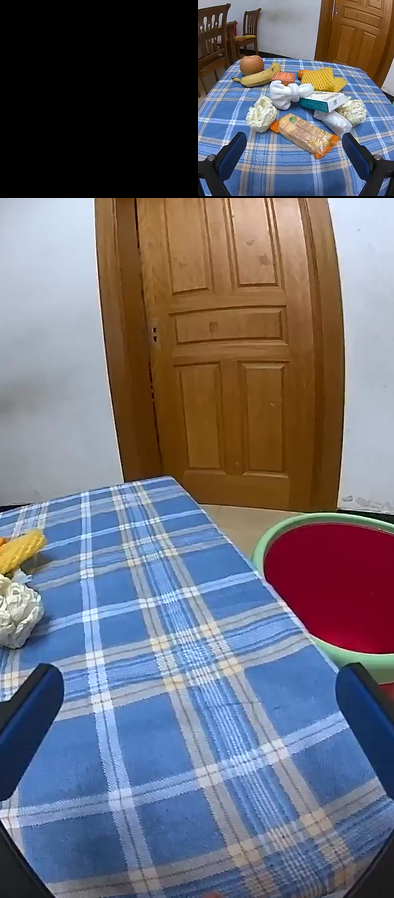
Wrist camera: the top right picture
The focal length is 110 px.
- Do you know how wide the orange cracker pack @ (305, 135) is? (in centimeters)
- ~4.3 centimeters
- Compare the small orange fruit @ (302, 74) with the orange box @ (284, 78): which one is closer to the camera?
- the orange box
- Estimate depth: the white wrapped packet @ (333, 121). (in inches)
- ~7.2 inches
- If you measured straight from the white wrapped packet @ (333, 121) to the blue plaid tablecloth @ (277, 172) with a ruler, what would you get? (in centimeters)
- ~12.0 centimeters
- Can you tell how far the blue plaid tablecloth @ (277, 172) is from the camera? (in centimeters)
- ~13.6 centimeters
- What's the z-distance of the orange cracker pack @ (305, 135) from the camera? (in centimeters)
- ~16.6 centimeters
